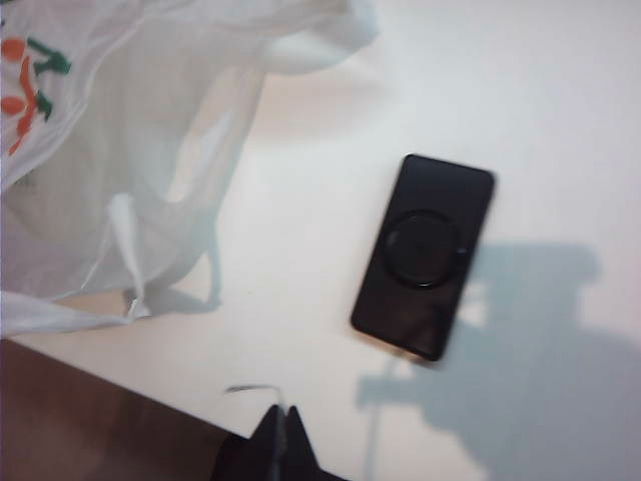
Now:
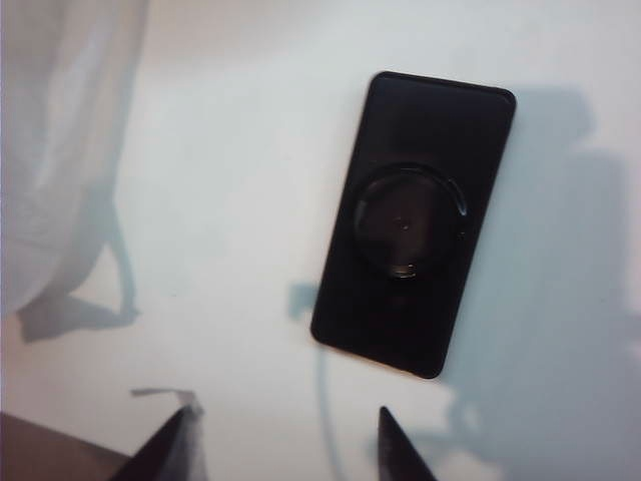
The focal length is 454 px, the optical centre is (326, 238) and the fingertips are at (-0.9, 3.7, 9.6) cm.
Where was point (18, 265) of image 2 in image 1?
[155, 249]
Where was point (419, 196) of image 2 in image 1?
[432, 231]
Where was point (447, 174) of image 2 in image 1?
[450, 219]
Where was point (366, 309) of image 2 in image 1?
[391, 305]
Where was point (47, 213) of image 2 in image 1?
[179, 219]
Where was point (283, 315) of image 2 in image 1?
[330, 311]
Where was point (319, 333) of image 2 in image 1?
[357, 319]
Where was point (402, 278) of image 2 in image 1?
[418, 284]
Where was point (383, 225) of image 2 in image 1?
[407, 248]
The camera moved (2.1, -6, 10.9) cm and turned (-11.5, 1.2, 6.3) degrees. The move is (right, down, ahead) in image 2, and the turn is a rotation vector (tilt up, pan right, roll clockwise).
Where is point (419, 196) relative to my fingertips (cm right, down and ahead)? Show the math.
Match in image 1: (432, 231)
Lens distortion: small
With the camera's turn undone = (432, 231) rotated by (11.5, -1.2, -6.3) degrees = (418, 127)
Shift in y = 127 - 196 = -69 px
Pixels from centre = 127 - 238 = -111 px
Depth = (focal length * move down - pixels from centre * move ahead) / shift = (454 * (-6) - (-111) * 10.9) / (-69) = (-2724 - (-1209.9)) / (-69) = -1514.1 / (-69) = 21.9 cm
Right of the camera = (x - centre x) * depth / focal length = (419 - 326) * 21.9 / 454 = 4.5 cm
Down from the camera = (y - centre y) * depth / focal length = (196 - 238) * 21.9 / 454 = -2.0 cm
Offset = (right, down, depth) - fingertips = (4.5, -2.0, 21.9) - (-0.9, 3.7, 9.6) = (5.4, -5.7, 12.3) cm
Between the fingers? no
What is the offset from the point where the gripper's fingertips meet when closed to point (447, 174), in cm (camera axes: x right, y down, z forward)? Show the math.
Match in image 1: (450, 219)
Lens distortion: small
With the camera's turn undone = (450, 219) rotated by (11.5, -1.2, -6.3) degrees = (436, 113)
Shift in y = 113 - 174 = -61 px
Pixels from centre = 113 - 238 = -125 px
Depth = (focal length * move down - pixels from centre * move ahead) / shift = (454 * (-6) - (-125) * 10.9) / (-61) = (-2724 - (-1362.5)) / (-61) = -1361.5 / (-61) = 22.3 cm
Right of the camera = (x - centre x) * depth / focal length = (447 - 326) * 22.3 / 454 = 5.9 cm
Down from the camera = (y - centre y) * depth / focal length = (174 - 238) * 22.3 / 454 = -3.1 cm
Offset = (right, down, depth) - fingertips = (5.9, -3.1, 22.3) - (-0.9, 3.7, 9.6) = (6.8, -6.8, 12.7) cm
Between the fingers? no
